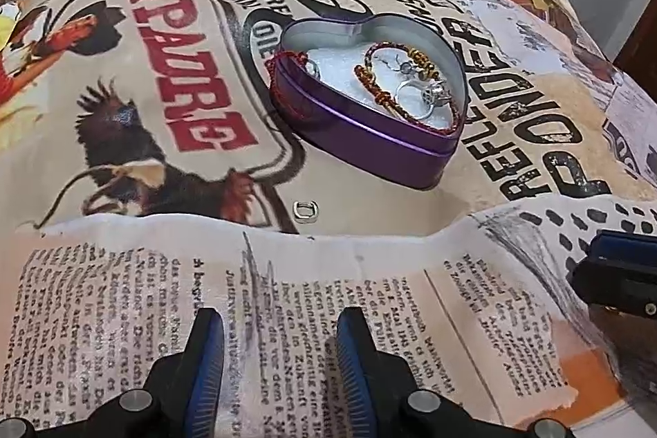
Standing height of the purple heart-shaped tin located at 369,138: 3.1 cm
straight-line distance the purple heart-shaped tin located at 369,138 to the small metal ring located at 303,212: 4.5 cm
